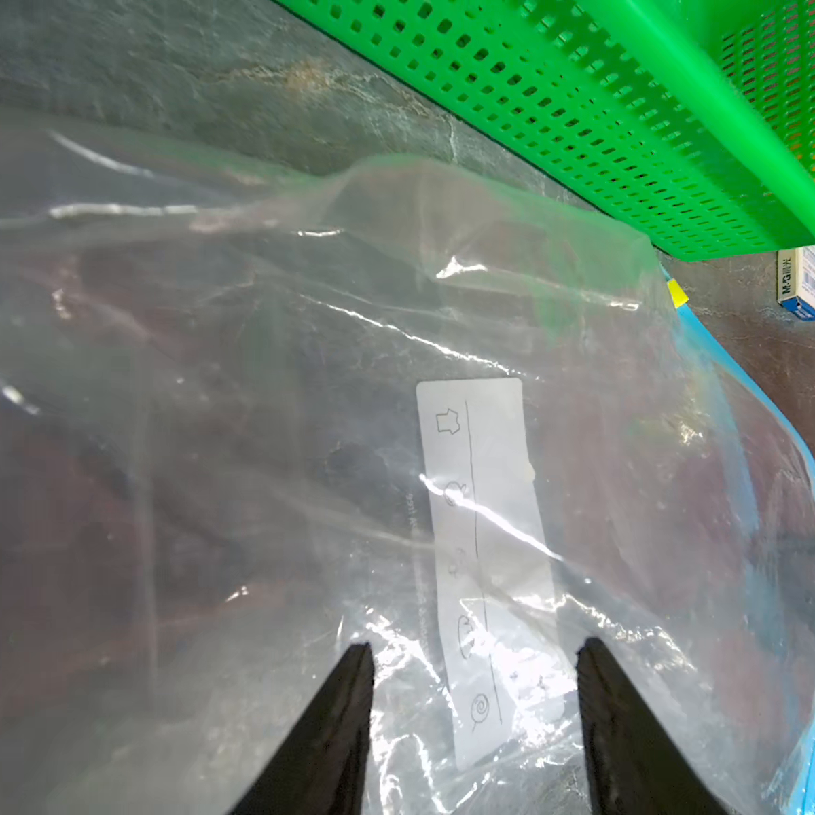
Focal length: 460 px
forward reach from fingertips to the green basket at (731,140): 10.6 cm
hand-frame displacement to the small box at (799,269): 26.3 cm to the right, 1.2 cm up, 31.4 cm forward
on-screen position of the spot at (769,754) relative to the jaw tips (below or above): below
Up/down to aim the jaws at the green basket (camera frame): up
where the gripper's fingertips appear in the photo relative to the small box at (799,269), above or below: below
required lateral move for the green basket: right
